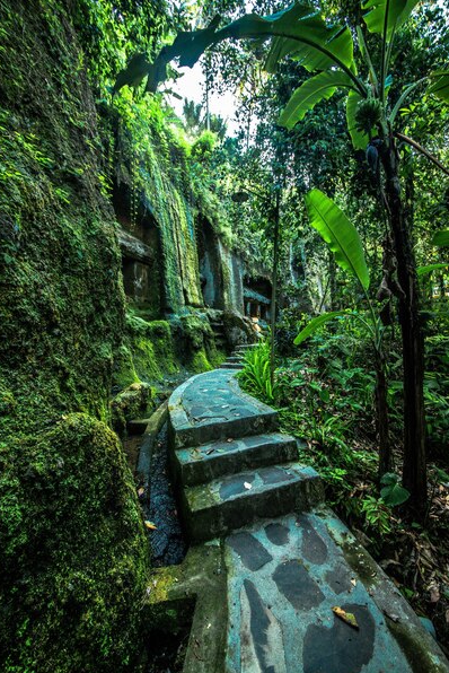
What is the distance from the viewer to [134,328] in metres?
6.90

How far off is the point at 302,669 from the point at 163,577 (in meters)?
0.89

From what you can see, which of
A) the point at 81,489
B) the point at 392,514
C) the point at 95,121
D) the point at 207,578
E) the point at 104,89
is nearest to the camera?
the point at 81,489

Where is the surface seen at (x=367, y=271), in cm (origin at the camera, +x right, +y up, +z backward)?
(145, 67, -266)

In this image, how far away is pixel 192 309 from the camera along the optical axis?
9.61 meters

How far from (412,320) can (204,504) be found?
2197 mm

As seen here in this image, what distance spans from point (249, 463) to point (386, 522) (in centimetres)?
121

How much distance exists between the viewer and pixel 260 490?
2.27m

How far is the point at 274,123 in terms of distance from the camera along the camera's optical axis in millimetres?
4810

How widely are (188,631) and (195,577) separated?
0.23m

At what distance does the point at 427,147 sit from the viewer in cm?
499

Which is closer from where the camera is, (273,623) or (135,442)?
(273,623)

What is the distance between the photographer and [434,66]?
12.1 feet

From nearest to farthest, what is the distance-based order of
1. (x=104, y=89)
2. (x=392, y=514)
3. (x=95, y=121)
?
(x=392, y=514) < (x=95, y=121) < (x=104, y=89)

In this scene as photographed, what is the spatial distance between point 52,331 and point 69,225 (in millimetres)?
1209

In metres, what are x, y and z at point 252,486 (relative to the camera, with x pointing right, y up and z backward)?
(0.25, -1.32, -2.36)

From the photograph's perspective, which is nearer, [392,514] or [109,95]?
[392,514]

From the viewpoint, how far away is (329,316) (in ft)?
8.86

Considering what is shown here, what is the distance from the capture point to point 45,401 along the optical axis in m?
1.85

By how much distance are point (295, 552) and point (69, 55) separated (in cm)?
566

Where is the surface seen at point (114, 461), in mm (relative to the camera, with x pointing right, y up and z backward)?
(-720, -812, -1731)

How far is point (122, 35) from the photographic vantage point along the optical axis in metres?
3.95

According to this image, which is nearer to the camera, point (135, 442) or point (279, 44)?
point (279, 44)
